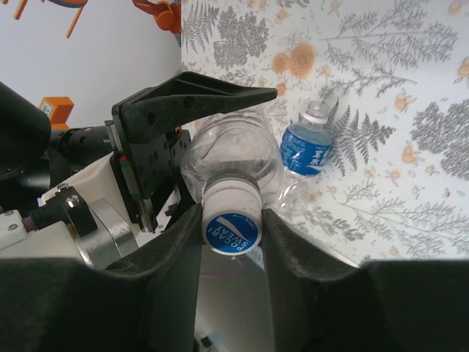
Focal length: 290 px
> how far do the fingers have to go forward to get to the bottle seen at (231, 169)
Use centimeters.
2.6 centimeters
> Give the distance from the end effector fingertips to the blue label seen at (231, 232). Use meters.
0.019 meters
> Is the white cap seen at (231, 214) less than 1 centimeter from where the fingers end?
nope
